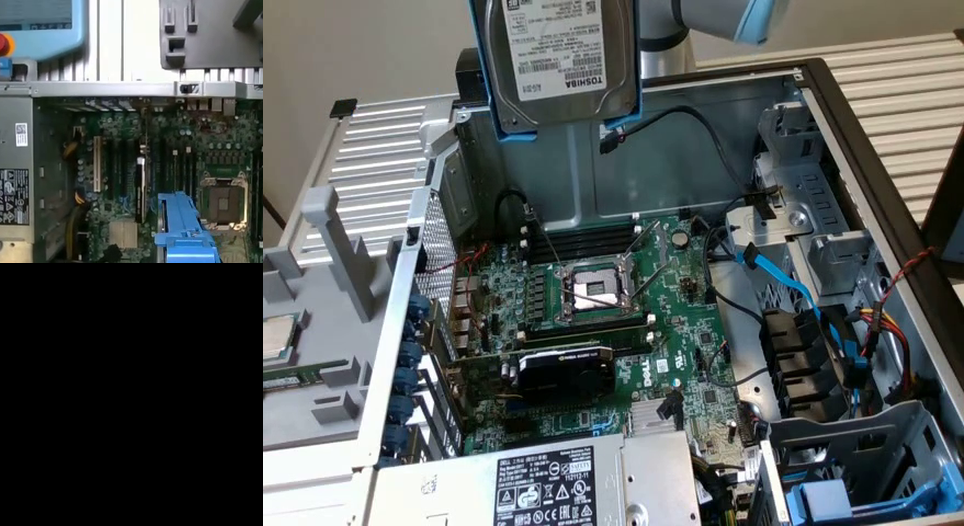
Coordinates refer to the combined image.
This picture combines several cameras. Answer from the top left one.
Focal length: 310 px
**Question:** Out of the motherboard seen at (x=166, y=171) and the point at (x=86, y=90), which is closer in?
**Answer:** The point at (x=86, y=90)

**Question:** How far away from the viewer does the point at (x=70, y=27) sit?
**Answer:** About 486 millimetres

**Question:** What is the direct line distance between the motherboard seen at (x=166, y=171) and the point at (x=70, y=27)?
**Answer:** About 263 millimetres

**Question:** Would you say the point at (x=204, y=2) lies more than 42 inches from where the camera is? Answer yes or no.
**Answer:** No

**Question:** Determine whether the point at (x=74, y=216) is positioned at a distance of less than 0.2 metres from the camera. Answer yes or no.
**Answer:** No

